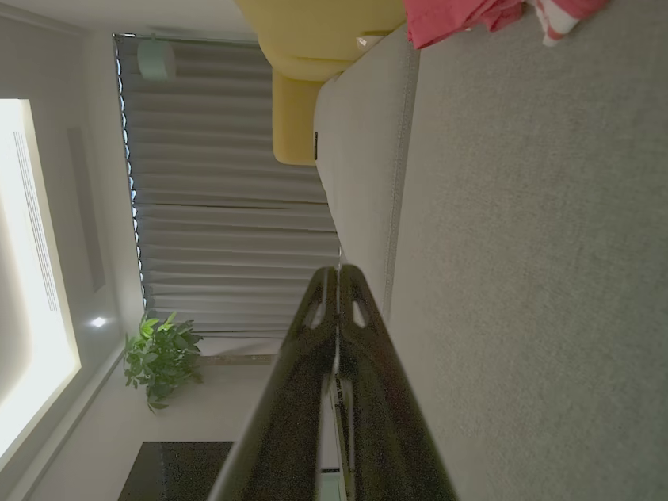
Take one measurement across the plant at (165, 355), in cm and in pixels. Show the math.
True size ≈ 72.5 cm
Opposite edges: (126, 383), (196, 334)
Size in the image = sqrt((196 - 126)^2 + (383 - 334)^2) = 85 px
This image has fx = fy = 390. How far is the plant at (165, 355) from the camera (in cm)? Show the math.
Distance from the camera = focal length * true size / size in the image = 390 * 72.5 / 85 = 332.6 cm
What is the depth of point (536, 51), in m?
0.185
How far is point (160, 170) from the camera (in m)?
3.764
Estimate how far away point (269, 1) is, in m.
0.680
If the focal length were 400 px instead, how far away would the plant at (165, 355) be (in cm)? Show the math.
Distance from the camera = focal length * true size / size in the image = 400 * 72.5 / 85 = 341.2 cm
